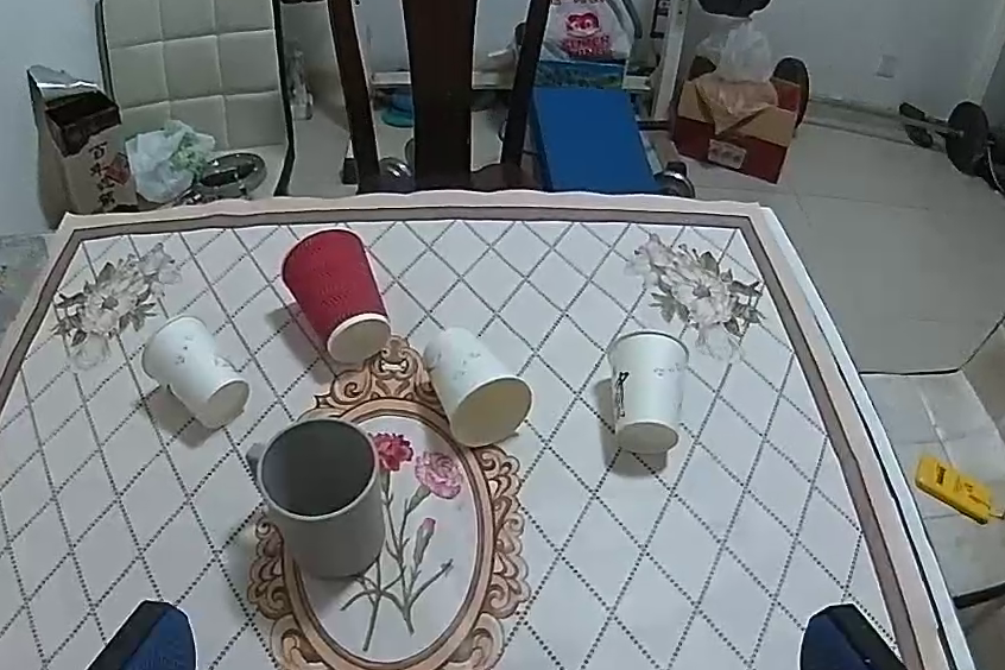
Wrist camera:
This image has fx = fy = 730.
**Suppose a toy car drives from the red paper cup straight to the photo's left side. Does it have to cross the middle of the photo?**
no

**Is a rightward sweep from the image centre the one that risks meeting the red paper cup?**
no

